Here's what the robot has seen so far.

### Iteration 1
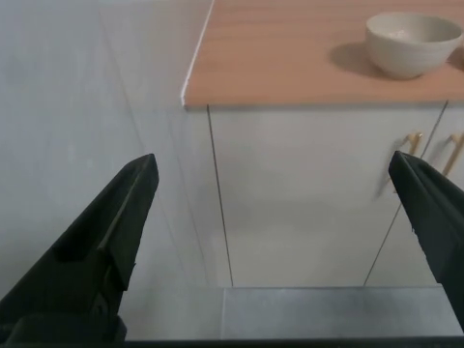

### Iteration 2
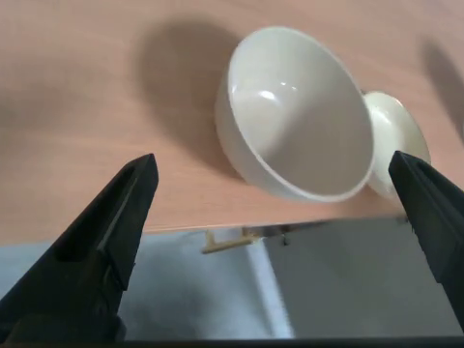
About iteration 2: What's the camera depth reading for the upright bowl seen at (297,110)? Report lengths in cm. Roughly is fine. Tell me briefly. Roughly 29 cm from the viewpoint.
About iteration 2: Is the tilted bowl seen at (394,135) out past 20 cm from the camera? yes
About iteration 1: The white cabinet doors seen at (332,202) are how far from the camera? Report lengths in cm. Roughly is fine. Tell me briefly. The depth is 62 cm.
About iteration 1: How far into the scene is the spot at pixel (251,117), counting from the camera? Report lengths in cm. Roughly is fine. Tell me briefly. 48 cm, roughly.
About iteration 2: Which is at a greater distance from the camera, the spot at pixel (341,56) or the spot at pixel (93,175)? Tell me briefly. The spot at pixel (341,56), by depth.
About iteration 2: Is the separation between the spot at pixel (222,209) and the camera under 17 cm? no
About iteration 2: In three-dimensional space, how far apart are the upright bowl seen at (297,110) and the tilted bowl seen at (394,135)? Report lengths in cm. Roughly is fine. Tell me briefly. Close to 18 cm.
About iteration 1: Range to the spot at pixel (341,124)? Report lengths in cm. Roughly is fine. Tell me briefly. About 48 cm from the camera.
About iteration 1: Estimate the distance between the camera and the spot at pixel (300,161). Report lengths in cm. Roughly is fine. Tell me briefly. The depth is 54 cm.
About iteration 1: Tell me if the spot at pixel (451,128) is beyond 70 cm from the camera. no
